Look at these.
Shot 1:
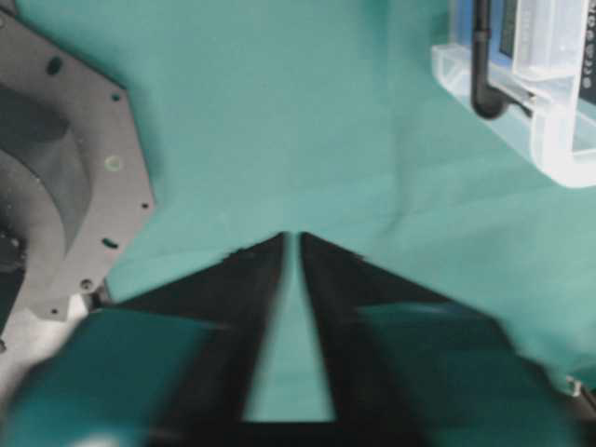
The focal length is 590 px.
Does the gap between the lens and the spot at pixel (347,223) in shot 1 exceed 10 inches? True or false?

True.

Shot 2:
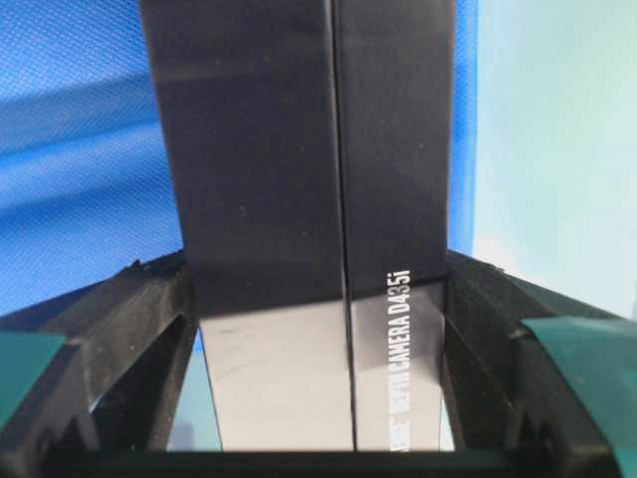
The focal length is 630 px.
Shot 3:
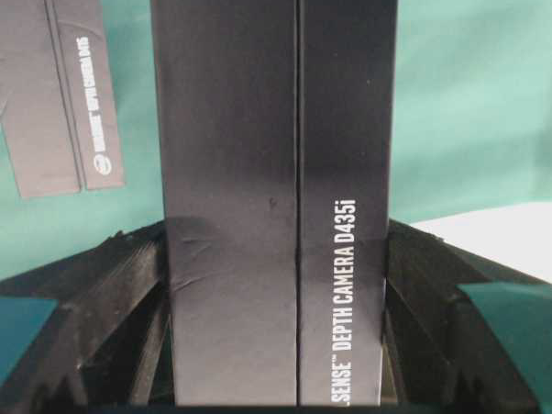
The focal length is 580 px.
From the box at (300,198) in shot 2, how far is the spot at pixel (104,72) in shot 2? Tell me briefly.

I get 3.5 inches.

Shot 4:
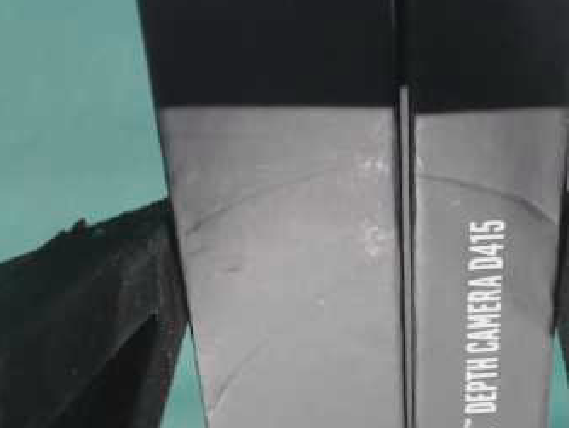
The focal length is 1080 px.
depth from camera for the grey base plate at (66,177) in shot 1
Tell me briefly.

It's roughly 15.9 inches from the lens.

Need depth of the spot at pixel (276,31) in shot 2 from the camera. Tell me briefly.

Looks like 4.4 inches.

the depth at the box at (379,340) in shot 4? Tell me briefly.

Its depth is about 6.1 inches.

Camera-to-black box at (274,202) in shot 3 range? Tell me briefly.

5.3 inches, roughly.

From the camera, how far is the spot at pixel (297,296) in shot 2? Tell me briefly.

Maybe 5.1 inches.

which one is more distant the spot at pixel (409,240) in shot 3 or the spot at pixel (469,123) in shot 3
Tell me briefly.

The spot at pixel (469,123) in shot 3 lies farther out.

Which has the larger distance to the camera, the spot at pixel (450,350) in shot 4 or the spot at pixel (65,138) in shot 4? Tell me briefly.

My answer is the spot at pixel (65,138) in shot 4.

